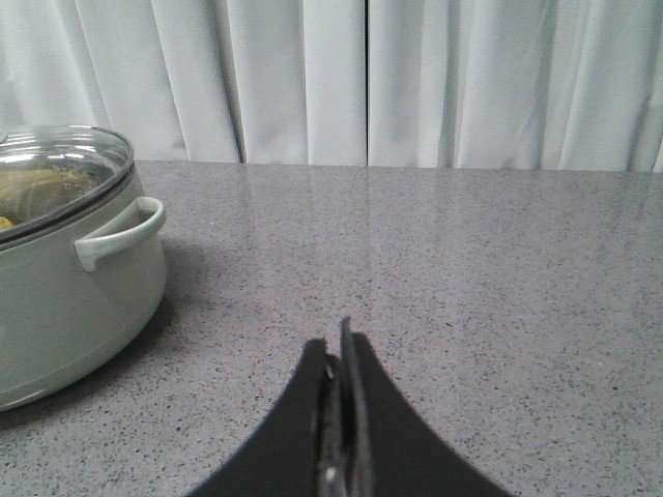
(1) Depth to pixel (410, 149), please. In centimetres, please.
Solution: 74.1
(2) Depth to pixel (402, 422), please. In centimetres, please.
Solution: 7.8
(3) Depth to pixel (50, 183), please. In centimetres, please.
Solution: 49.3
